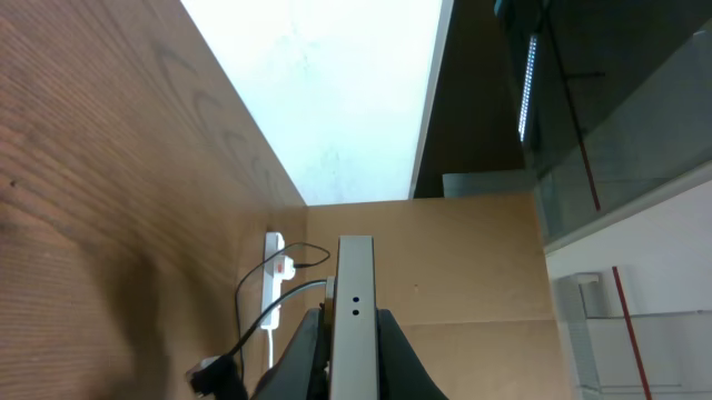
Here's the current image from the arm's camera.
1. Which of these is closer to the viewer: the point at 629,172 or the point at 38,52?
point at 38,52
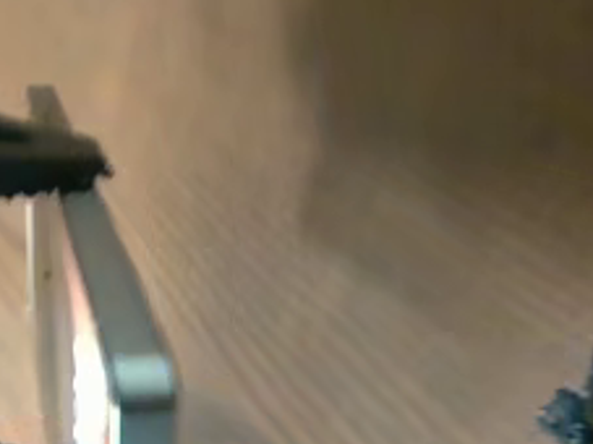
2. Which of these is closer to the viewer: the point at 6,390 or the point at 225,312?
point at 225,312
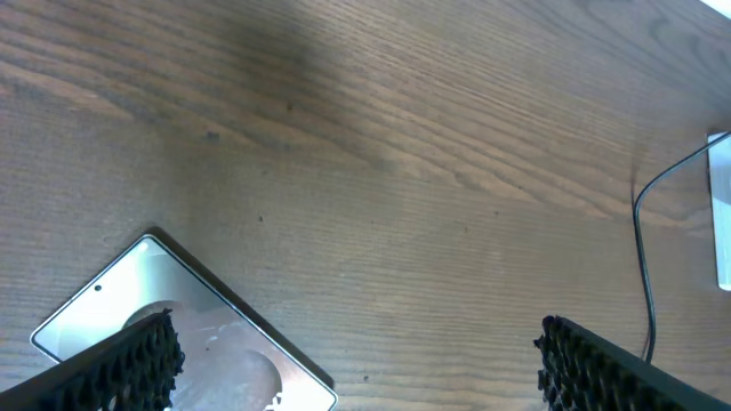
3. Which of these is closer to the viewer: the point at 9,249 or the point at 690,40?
point at 9,249
